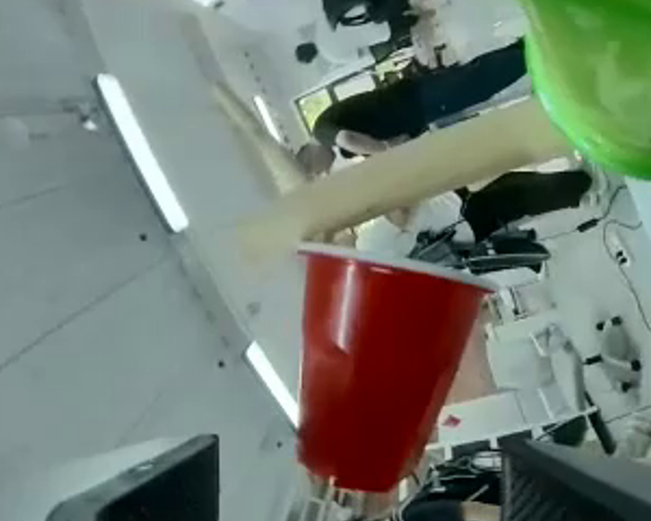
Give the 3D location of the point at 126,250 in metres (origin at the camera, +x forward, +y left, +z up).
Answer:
(2.211, 1.426, 0.082)

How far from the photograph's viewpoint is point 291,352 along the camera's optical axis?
383.9 cm

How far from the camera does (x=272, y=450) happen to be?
9.593 ft

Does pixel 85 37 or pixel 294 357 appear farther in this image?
pixel 294 357

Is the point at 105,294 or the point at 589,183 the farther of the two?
the point at 105,294

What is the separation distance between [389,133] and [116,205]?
6.408 ft

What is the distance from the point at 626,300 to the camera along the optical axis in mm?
1606

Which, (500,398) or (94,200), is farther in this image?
(500,398)

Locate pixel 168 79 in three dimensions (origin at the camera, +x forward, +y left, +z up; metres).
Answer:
(3.187, 1.699, 1.947)

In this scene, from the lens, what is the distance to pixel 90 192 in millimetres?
2033

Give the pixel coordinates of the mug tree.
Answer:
(400, 187)

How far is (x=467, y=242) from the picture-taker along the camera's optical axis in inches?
64.98

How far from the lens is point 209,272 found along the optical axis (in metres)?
2.645

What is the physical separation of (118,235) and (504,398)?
3885 mm

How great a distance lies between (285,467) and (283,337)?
1440 millimetres

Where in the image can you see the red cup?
(361, 359)

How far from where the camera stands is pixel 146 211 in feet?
8.135

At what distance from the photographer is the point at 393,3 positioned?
2.630 feet

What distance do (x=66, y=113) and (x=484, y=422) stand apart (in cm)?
447.8
